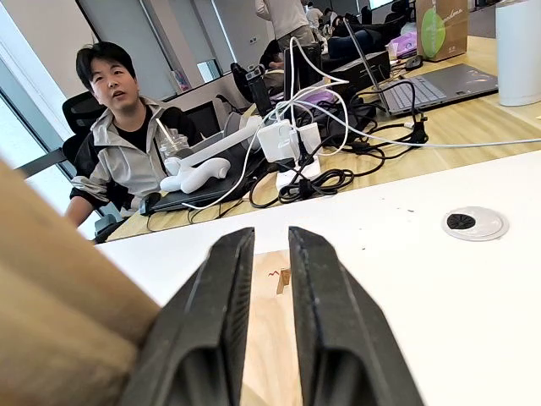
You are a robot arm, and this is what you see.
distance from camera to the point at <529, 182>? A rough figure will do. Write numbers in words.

twenty-nine centimetres

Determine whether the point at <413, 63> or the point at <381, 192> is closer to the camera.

the point at <381, 192>

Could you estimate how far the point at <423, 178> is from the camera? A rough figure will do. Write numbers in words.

thirty-seven centimetres

